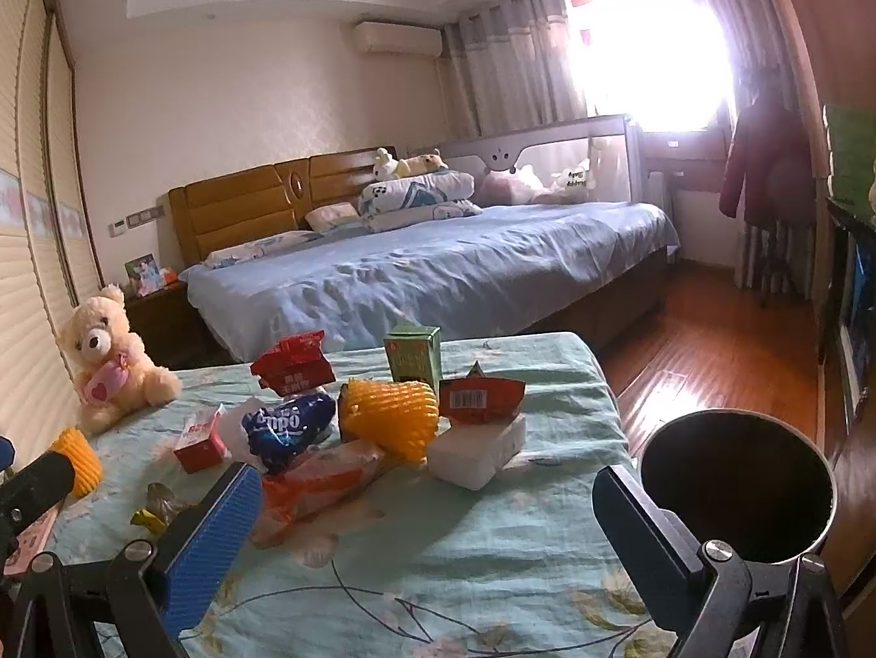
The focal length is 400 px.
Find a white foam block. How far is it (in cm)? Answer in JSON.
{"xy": [468, 454], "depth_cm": 28.3}
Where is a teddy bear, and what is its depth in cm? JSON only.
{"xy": [118, 380], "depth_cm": 47.2}
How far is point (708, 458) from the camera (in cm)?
32.7
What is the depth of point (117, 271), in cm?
177.9
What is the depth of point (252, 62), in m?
1.996
